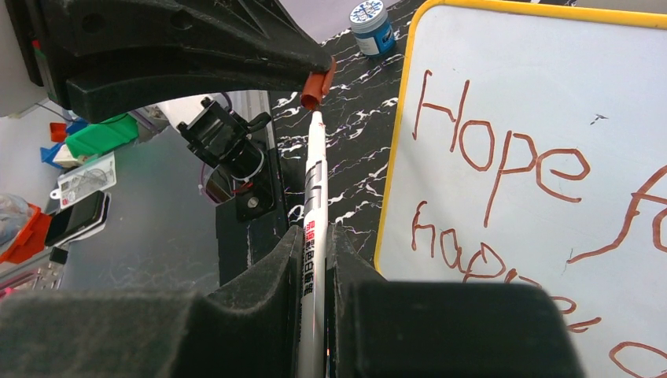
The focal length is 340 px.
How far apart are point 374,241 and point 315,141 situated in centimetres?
28.8

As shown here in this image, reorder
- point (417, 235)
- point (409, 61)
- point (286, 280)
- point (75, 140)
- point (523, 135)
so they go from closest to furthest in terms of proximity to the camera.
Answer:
1. point (286, 280)
2. point (523, 135)
3. point (409, 61)
4. point (417, 235)
5. point (75, 140)

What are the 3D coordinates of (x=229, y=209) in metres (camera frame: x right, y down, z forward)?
(-0.173, 0.029, 0.563)

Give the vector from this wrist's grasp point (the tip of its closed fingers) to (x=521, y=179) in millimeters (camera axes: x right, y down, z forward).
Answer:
(130, -26, 73)

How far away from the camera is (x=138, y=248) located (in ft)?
2.008

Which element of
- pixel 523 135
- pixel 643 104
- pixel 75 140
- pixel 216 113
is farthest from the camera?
pixel 75 140

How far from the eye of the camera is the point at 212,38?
0.497 ft

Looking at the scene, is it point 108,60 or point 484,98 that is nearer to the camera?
point 108,60

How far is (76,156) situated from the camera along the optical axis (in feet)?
2.732

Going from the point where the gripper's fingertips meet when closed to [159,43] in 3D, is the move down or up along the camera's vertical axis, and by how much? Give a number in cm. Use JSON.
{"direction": "up", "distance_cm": 8.0}

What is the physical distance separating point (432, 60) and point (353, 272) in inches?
8.02

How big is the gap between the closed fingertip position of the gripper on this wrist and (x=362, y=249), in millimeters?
290

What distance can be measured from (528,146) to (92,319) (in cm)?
23.5

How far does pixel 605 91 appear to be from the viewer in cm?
17.4

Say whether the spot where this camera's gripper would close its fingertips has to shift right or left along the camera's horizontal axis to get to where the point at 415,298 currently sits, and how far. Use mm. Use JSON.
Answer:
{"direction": "right", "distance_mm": 16}

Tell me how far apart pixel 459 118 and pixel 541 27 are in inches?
2.87

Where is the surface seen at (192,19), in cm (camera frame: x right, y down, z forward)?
(-5.9, -7.3, 14.2)

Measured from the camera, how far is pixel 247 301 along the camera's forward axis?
70 millimetres

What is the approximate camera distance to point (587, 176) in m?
0.192

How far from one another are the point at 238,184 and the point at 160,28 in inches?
17.77

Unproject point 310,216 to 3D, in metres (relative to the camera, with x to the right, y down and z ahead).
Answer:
(-0.010, 0.010, 0.142)

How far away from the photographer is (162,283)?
0.543 meters

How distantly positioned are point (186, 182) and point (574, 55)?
625 millimetres

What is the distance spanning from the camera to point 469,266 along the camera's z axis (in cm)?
27.7

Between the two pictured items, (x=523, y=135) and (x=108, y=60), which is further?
(x=523, y=135)

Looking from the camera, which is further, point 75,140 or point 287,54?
point 75,140

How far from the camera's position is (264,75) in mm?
179
